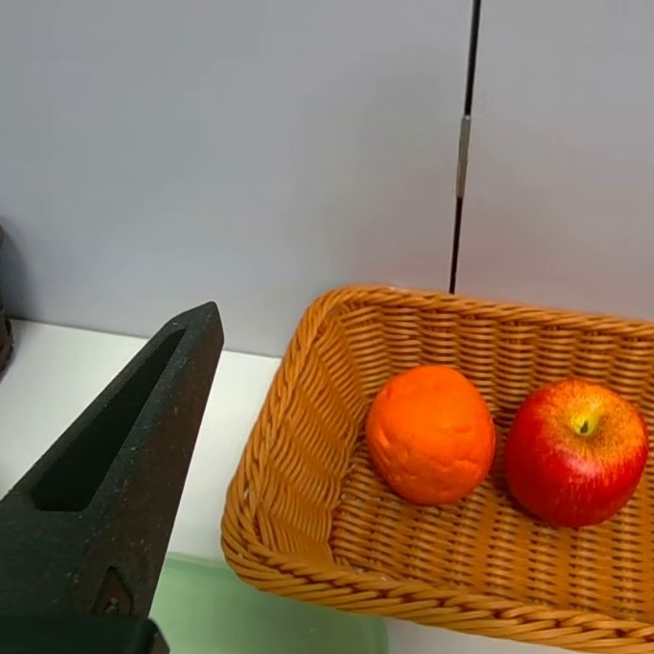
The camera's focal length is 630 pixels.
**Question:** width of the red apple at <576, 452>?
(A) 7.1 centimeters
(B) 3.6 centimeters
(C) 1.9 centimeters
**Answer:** (A)

